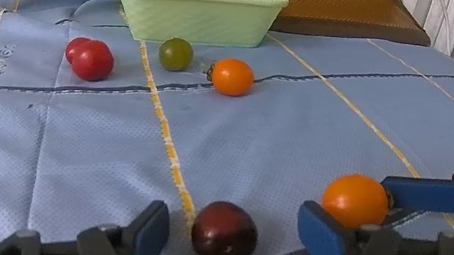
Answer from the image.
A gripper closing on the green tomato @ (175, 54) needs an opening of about twenty-seven millimetres.
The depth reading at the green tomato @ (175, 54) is two hundred eighty-three millimetres.
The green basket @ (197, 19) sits three hundred thirty-one millimetres from the camera.
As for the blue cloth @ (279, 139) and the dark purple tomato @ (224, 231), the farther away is the blue cloth.
